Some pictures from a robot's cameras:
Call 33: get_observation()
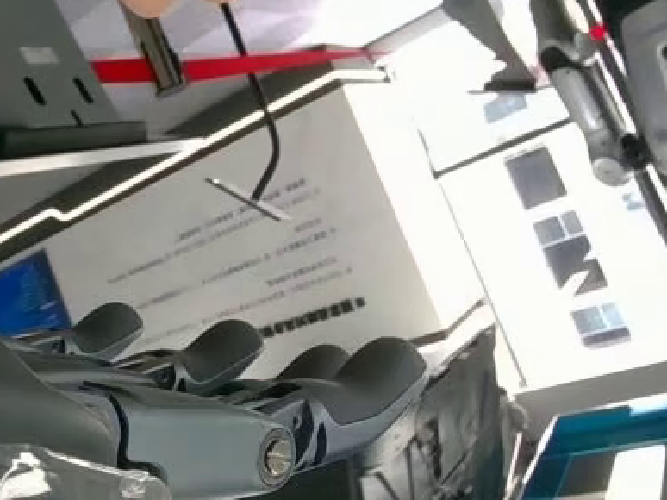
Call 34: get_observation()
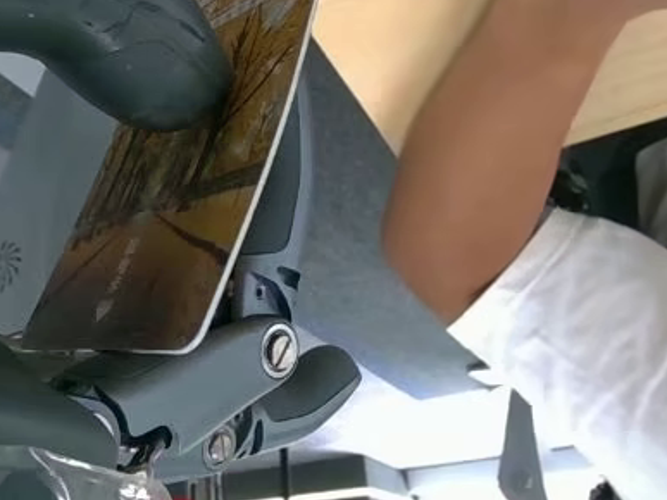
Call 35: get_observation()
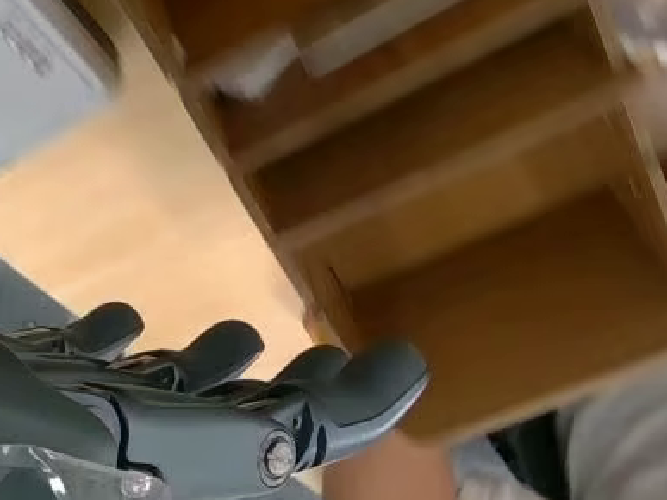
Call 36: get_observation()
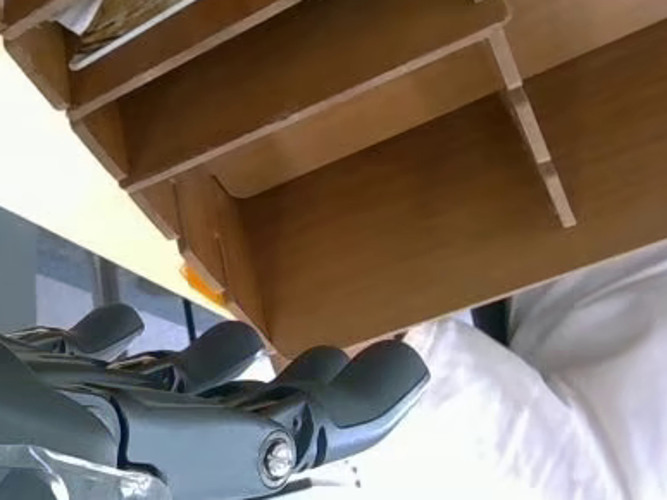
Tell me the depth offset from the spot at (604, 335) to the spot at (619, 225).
Around -0.49 m
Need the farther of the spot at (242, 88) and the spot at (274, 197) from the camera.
The spot at (274, 197)
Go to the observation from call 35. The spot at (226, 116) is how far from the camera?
Around 0.21 m
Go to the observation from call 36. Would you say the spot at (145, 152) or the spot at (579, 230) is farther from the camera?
The spot at (579, 230)
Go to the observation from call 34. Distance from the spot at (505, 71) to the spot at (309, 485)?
Around 5.37 m
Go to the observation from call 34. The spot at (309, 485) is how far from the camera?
Around 5.44 m
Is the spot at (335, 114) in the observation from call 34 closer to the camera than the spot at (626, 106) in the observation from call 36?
No
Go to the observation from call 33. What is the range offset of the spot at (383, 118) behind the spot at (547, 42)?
Around 4.00 m
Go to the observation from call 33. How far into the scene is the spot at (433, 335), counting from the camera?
Around 5.58 m
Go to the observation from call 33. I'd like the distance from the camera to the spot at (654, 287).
Around 5.44 m
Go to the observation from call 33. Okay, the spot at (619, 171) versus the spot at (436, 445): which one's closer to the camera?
The spot at (619, 171)
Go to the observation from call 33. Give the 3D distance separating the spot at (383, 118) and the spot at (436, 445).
Around 3.30 m
